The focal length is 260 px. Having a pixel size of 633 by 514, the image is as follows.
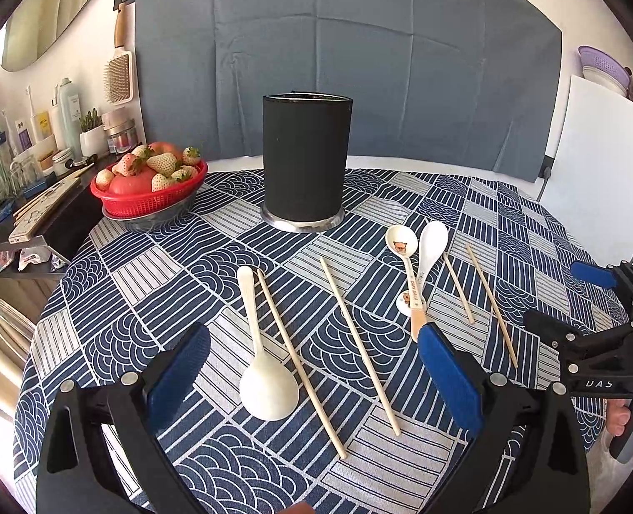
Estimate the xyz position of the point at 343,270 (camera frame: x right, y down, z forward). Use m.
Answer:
(0.029, 0.015, 0.271)

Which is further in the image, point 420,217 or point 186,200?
point 420,217

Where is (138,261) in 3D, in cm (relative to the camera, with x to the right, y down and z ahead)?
(-21.5, 0.7, 25.5)

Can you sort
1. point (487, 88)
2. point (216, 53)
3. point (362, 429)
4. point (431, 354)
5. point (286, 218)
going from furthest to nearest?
1. point (487, 88)
2. point (216, 53)
3. point (286, 218)
4. point (362, 429)
5. point (431, 354)

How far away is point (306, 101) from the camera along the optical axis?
0.732 feet

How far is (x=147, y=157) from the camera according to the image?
0.26 metres

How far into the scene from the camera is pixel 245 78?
0.40 m

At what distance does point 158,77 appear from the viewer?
353 mm

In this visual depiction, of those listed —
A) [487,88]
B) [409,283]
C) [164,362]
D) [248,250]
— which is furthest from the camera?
[487,88]

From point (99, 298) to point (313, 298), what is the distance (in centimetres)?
23.8

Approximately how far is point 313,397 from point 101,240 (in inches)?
14.13

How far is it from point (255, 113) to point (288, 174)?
0.911 feet

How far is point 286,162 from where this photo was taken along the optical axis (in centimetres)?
27.1

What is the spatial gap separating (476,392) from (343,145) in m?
0.28

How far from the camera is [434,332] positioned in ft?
0.32

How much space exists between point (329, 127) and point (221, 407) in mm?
276

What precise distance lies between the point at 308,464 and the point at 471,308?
21.6 cm

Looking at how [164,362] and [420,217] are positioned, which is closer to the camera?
[164,362]

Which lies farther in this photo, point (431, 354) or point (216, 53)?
point (216, 53)

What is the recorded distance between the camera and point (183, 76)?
1.207 ft

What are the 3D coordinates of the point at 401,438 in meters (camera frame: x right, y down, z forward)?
(0.060, 0.129, 0.141)

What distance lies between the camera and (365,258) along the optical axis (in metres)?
0.29

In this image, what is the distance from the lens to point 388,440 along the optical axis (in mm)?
140
